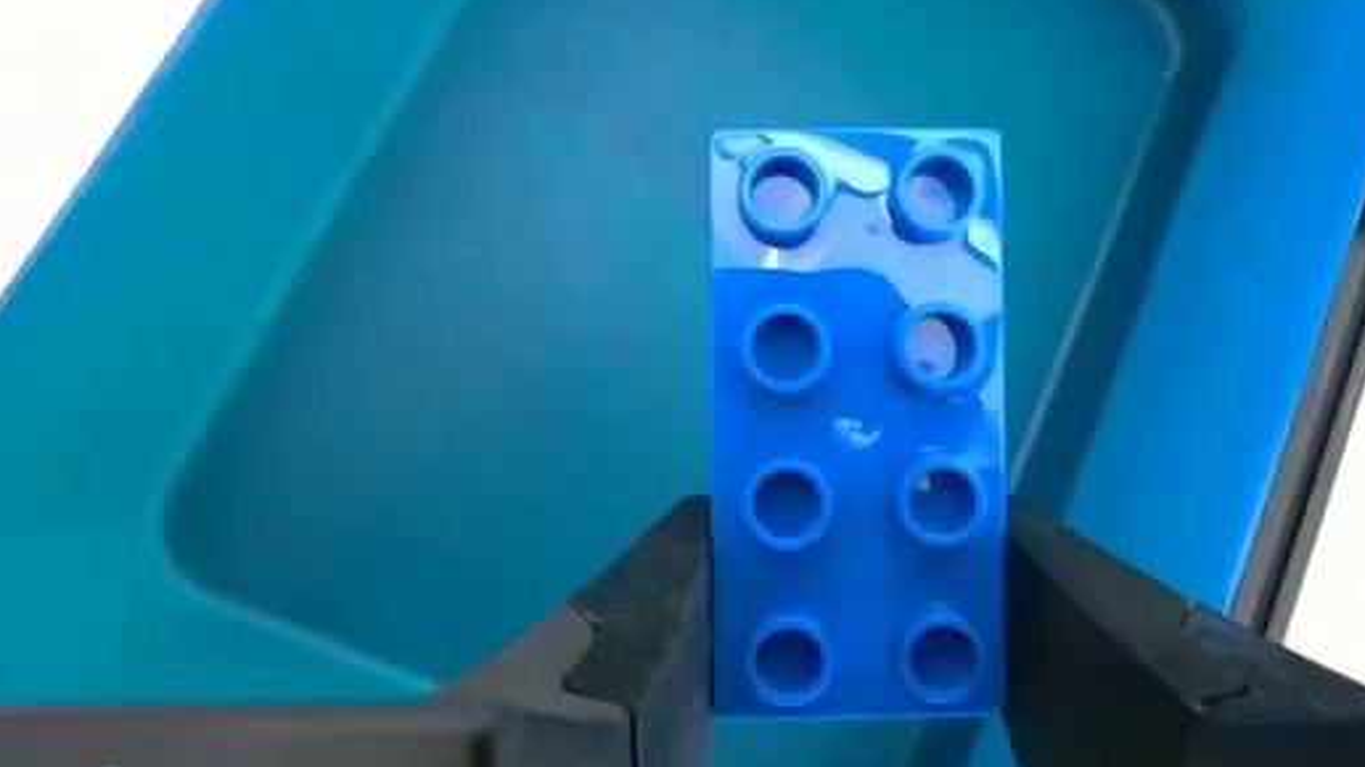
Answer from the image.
Who's farther from the camera here, the blue block at <853, 210> or the blue tray at <313, 421>?
A: the blue tray B: the blue block
Answer: A
Quick check: width of the blue block at <853, 210>?
A: 11 mm B: 52 mm C: 31 mm D: 18 mm
Answer: C
What would a ruler say the blue block at <853, 210> is, lengthwise?
A: 61 mm B: 43 mm
Answer: A
